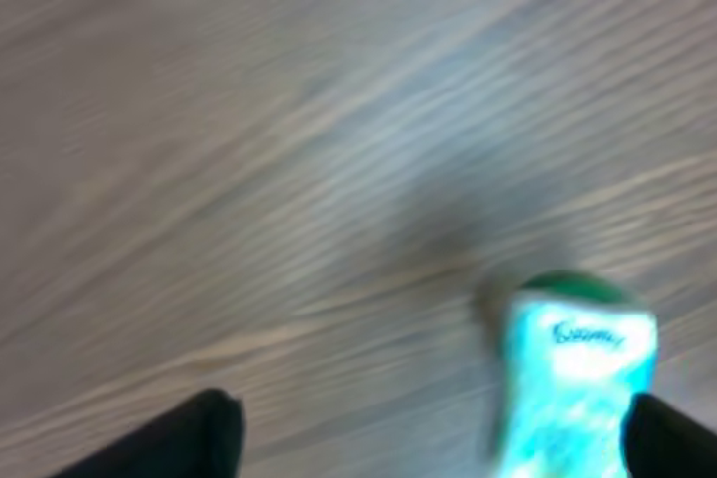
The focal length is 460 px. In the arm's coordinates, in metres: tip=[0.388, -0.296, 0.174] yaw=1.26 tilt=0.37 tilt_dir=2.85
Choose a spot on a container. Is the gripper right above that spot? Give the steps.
Container: at (578, 394)
Where the gripper would land: (424, 283)
Offset right in the picture ≈ 0.057 m
Offset up in the picture ≈ -0.023 m
Picture right, in the arm's axes = (cos(yaw), sin(yaw)) = (cos(1.26), sin(1.26)) = (0.306, 0.952)
Picture up, in the arm's axes = (-sin(yaw), cos(yaw)) = (-0.952, 0.306)
Move = offset right × picture right + offset up × picture up = 0.057 × (0.306, 0.952) + (-0.023) × (-0.952, 0.306) = (0.039, 0.047) m
Goal = tip + move = (0.388, -0.296) + (0.039, 0.047) = (0.427, -0.249) m
Distance to move = √(0.039² + 0.047²) = 0.061 m
Lined up (within 0.02 m)? 0.061 ≥ 0.02, so no
